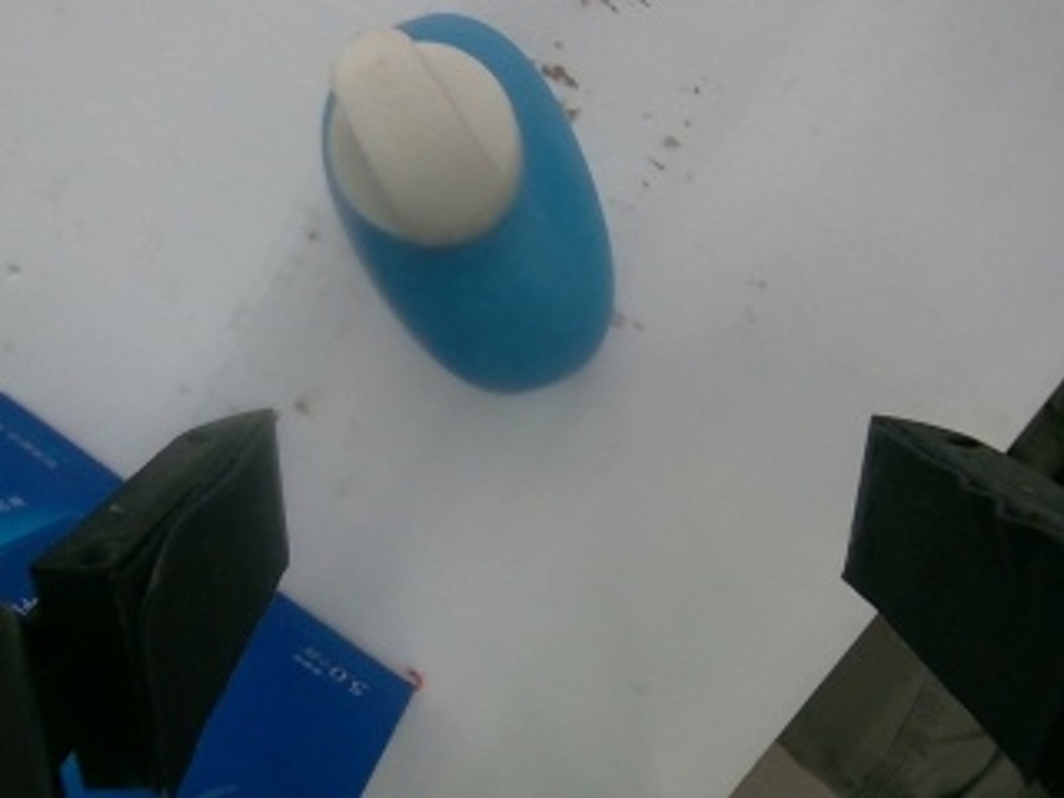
Ignore everything else; how wide is the white cap?
1.3 in.
